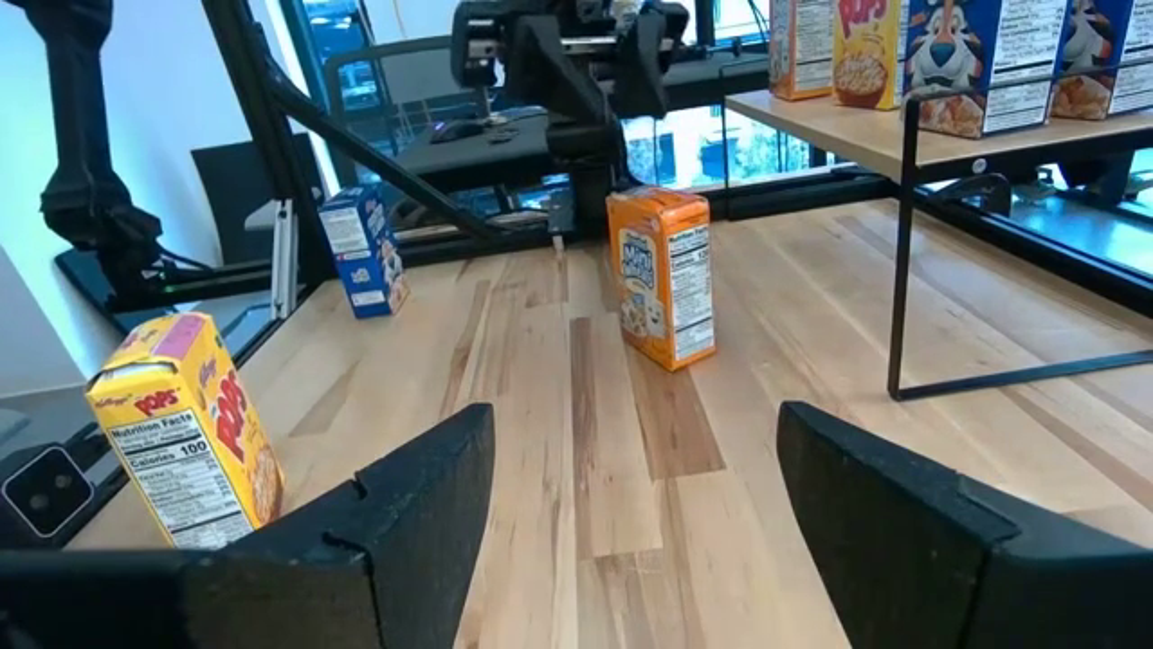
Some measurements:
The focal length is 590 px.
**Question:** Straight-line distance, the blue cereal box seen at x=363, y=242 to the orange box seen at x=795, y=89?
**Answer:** 442 mm

